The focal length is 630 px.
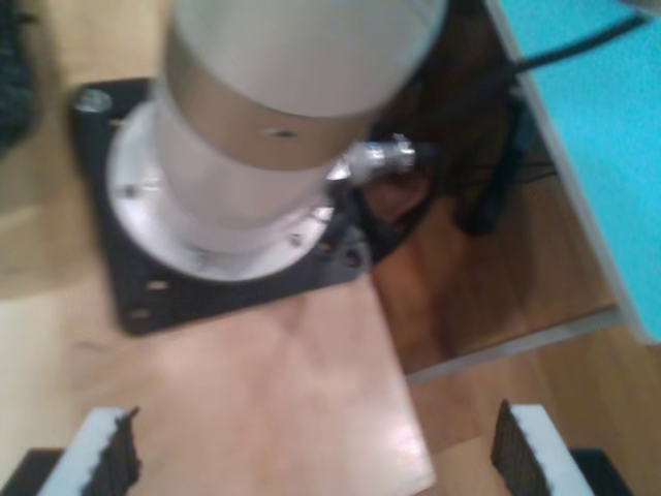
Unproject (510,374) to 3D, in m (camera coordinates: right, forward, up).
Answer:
(0.355, 1.257, -0.242)

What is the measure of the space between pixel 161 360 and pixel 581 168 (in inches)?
11.92

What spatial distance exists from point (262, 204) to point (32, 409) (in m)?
0.157

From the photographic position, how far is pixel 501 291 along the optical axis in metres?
1.362

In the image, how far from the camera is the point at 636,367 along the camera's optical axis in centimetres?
136.8

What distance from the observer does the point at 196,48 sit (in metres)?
0.173

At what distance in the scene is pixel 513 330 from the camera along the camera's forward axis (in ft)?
4.409

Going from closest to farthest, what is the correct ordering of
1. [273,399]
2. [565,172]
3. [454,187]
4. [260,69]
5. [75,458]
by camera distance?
1. [75,458]
2. [260,69]
3. [273,399]
4. [565,172]
5. [454,187]

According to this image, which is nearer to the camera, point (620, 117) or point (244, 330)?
point (244, 330)

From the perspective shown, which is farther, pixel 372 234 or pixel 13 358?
pixel 372 234

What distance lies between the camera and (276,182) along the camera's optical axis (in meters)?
0.227

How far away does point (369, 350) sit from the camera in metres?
0.367

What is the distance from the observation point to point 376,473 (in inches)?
13.57

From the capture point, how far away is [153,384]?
32.1 cm

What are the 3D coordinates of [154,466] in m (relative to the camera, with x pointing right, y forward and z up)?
(-0.086, 0.308, -0.104)

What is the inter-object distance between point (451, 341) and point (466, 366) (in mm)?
641

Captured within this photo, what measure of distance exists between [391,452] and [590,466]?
25.0 cm

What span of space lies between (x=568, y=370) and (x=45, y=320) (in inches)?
47.06

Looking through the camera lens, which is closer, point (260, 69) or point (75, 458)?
point (75, 458)

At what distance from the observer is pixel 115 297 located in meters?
0.323

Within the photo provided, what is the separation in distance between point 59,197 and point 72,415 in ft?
0.370

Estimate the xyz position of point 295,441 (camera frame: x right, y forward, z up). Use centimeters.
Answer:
(-1.9, 33.6, -10.0)

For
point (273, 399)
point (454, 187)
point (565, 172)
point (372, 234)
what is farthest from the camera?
point (454, 187)
